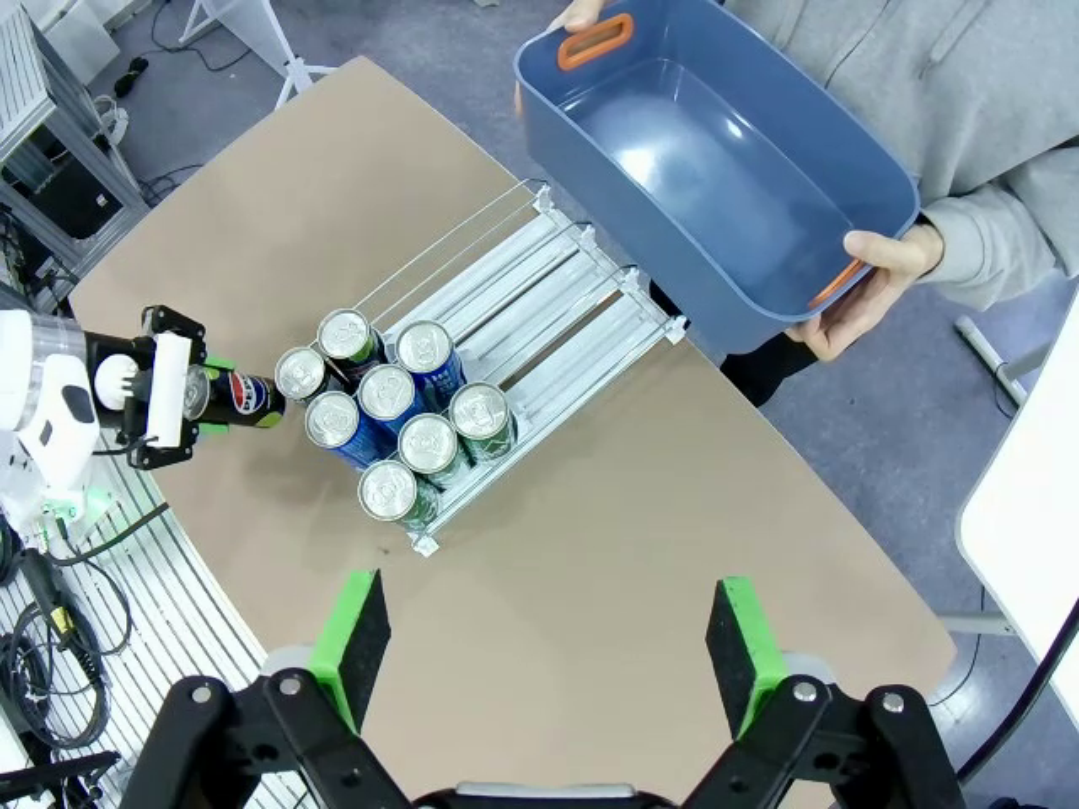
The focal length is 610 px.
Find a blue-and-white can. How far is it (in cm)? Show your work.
Location: (429, 354)
Edge pixels: (413, 377), (453, 346)
Size in the image = sqrt((453 - 413)**2 + (377 - 346)**2) = 51 px
True size ~ 4.5 cm
Distance from the camera = focal length * true size / size in the image = 610 * 4.5 / 51 = 53.8 cm
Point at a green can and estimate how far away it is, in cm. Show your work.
Location: (481, 413)
Edge pixels: (459, 433), (509, 408)
Size in the image = sqrt((509 - 459)**2 + (433 - 408)**2) = 56 px
True size ~ 4.7 cm
Distance from the camera = focal length * true size / size in the image = 610 * 4.7 / 56 = 51.2 cm
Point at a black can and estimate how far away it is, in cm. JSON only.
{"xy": [220, 396], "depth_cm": 49.2}
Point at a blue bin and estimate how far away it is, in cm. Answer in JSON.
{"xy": [729, 172], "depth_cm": 48.0}
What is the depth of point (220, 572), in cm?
62.2
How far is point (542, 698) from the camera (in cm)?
59.1
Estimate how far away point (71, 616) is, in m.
0.708
